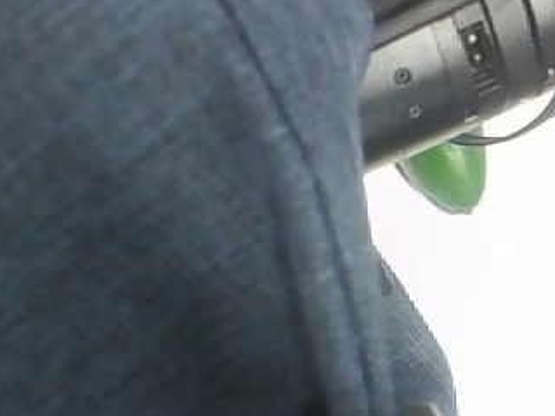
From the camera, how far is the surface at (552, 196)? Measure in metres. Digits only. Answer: 0.388
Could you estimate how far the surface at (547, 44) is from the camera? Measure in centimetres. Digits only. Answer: 17.9
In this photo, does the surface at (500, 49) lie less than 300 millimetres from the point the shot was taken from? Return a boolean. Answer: true
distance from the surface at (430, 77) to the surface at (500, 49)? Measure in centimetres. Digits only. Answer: 1.6
